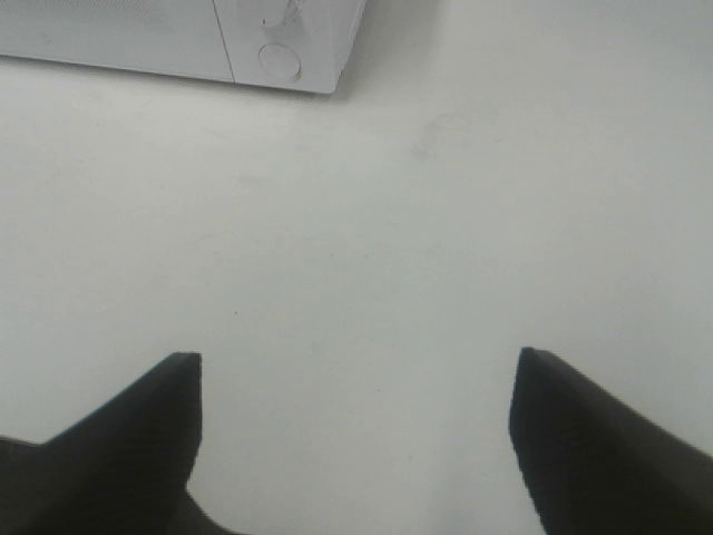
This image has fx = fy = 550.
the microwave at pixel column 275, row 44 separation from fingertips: 39.2 centimetres
